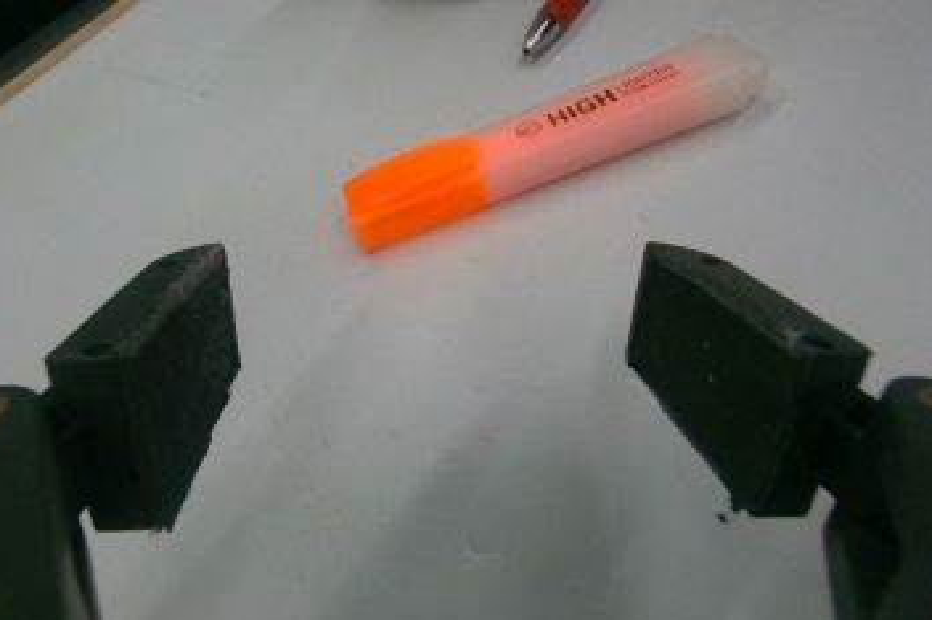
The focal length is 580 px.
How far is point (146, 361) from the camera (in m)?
0.075
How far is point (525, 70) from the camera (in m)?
0.204
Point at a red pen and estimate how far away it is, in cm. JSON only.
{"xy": [536, 46], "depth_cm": 20.1}
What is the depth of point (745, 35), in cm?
18.0
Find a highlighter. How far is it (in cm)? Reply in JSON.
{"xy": [446, 178], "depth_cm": 16.3}
